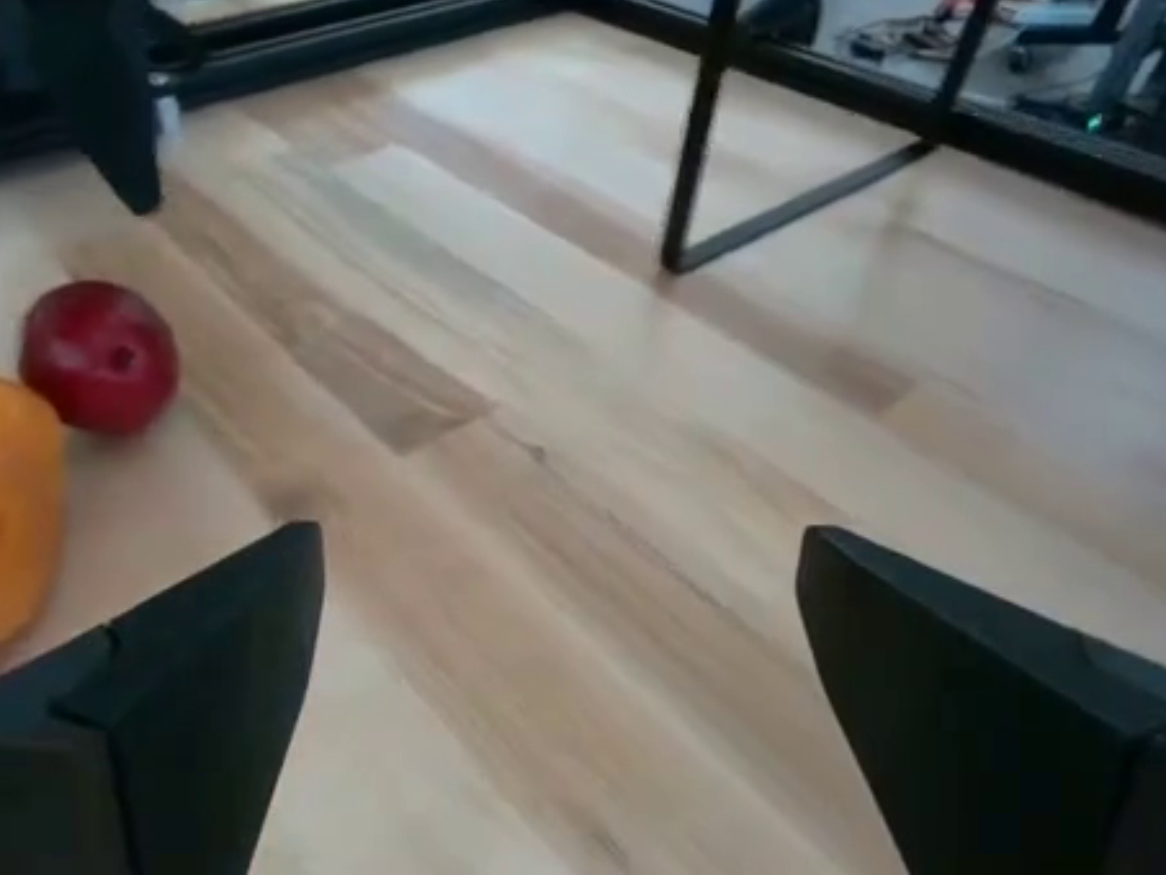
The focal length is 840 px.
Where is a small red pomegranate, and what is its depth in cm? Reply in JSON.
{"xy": [99, 359], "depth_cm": 24.1}
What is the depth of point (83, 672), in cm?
6.6
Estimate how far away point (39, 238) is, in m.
0.355
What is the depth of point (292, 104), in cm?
46.5
